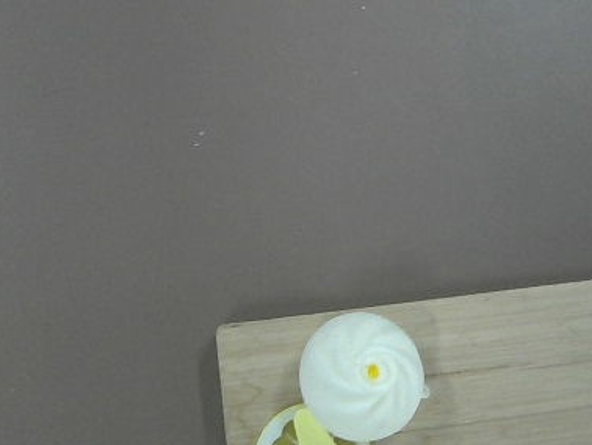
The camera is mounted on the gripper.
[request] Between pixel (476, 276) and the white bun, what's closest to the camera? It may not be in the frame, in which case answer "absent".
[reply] The white bun.
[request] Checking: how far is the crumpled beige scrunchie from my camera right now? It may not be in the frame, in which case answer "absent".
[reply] absent
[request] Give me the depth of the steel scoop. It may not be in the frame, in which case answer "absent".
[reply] absent
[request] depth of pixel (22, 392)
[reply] 0.368 m.
